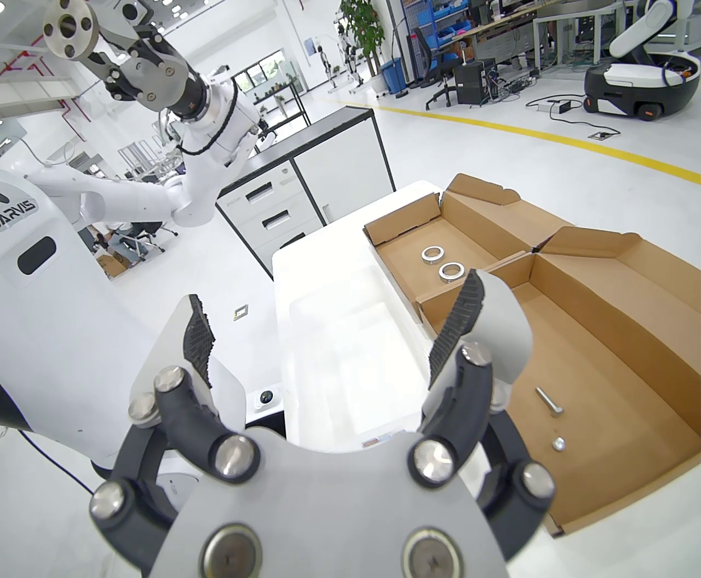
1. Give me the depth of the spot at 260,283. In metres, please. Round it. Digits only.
2.14
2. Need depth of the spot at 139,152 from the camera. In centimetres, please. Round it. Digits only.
529
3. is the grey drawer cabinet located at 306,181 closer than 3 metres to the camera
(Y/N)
Y.
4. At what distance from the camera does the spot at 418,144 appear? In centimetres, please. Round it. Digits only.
289
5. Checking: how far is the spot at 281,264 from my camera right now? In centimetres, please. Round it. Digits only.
90
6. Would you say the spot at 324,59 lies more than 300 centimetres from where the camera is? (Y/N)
Y.
